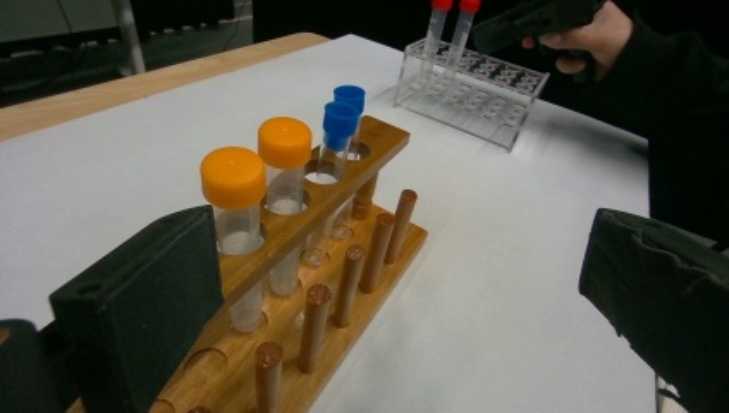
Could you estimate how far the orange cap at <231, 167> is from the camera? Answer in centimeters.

About 12 centimeters.

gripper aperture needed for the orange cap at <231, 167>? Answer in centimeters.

I'd put it at 2 centimeters.

